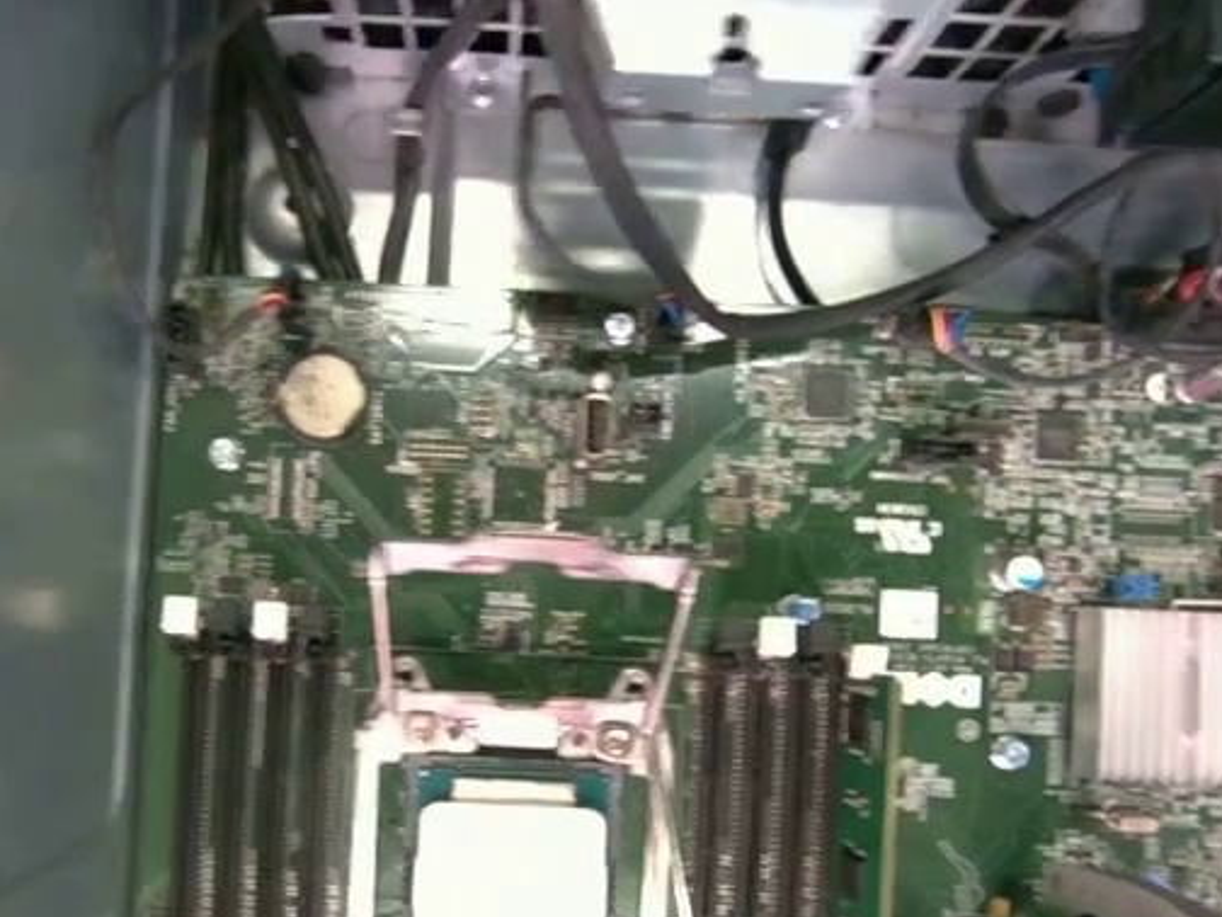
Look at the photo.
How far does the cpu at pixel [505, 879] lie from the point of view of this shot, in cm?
About 22.4 centimetres.

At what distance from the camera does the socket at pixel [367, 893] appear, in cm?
That's 22.9 centimetres.

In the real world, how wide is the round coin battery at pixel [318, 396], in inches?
roughly 0.8 inches

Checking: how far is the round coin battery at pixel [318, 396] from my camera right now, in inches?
Roughly 9.0 inches from the viewpoint.

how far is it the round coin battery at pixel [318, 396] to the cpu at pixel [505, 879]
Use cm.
The distance is about 12.2 centimetres.

